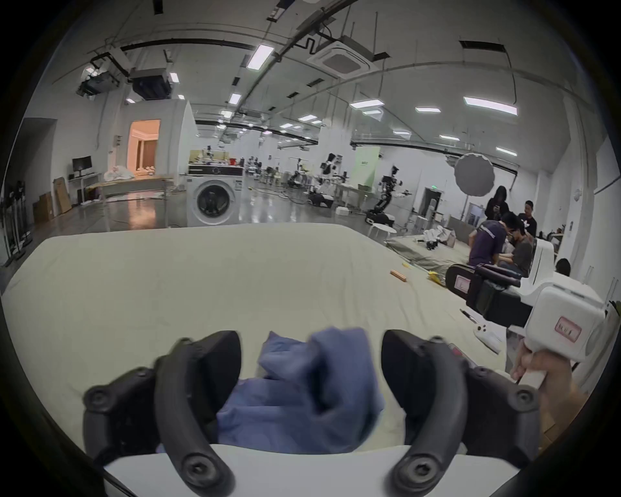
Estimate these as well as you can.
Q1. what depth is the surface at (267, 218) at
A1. 3219 mm.

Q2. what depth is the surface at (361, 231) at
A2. 3559 mm.

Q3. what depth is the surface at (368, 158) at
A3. 5019 mm.

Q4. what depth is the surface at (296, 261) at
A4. 645 mm.

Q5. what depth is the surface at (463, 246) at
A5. 2265 mm.

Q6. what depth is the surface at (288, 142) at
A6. 7215 mm.

